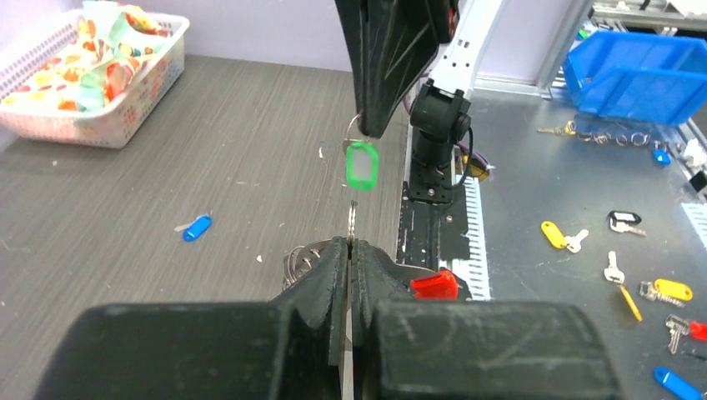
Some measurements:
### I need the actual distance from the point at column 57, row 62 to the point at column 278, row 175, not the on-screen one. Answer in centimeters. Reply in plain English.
From the point at column 57, row 62 to the point at column 278, row 175 it is 50.5 cm.

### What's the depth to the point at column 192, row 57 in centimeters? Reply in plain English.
The point at column 192, row 57 has a depth from the camera of 85.0 cm.

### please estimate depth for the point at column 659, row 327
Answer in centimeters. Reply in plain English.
The point at column 659, row 327 is at a depth of 45.8 cm.

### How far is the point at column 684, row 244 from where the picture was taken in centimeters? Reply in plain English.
The depth of the point at column 684, row 244 is 54.3 cm.

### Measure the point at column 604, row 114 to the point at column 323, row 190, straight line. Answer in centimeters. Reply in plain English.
The point at column 604, row 114 and the point at column 323, row 190 are 60.5 cm apart.

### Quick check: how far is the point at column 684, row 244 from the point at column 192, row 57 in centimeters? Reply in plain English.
Straight-line distance, the point at column 684, row 244 to the point at column 192, row 57: 102.4 cm.

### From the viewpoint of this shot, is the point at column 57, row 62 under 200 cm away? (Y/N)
Y

